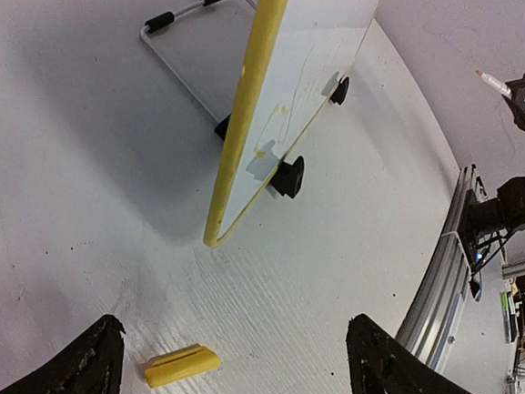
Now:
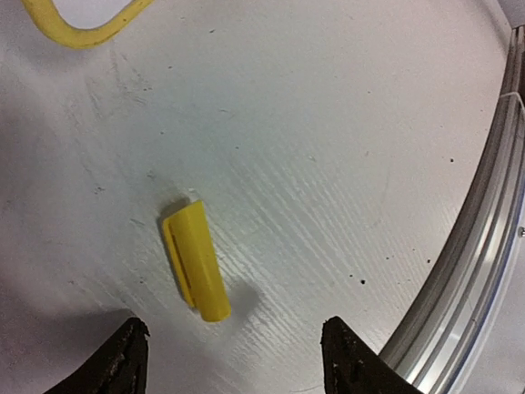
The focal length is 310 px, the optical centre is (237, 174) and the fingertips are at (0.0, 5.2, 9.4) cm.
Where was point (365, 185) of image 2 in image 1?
[335, 316]
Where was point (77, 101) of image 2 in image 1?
[190, 265]
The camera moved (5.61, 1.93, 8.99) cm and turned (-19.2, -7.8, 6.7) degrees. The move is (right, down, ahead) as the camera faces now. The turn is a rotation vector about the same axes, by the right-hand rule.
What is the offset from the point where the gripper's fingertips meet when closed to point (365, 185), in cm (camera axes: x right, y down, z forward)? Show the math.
In image 1: (335, 316)
Lens distortion: too large to triangulate
Estimated depth ≈ 14.5 cm
Right of the camera ≈ 6.3 cm
Down from the camera ≈ 0.5 cm
From the fingertips = (right, down, depth) - fingertips = (6.3, 0.5, 14.5) - (0.0, 5.2, 9.4) = (6.3, -4.7, 5.1) cm
If I closed now, would that point be between the fingertips? no
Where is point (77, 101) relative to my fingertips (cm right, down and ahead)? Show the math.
In image 1: (190, 265)
Lens distortion: too large to triangulate
Estimated depth ≈ 9.7 cm
Right of the camera ≈ -5.6 cm
Down from the camera ≈ -2.6 cm
From the fingertips = (right, down, depth) - fingertips = (-5.6, -2.6, 9.7) - (0.0, 5.2, 9.4) = (-5.6, -7.8, 0.3) cm
If I closed now, would that point be between the fingertips? no
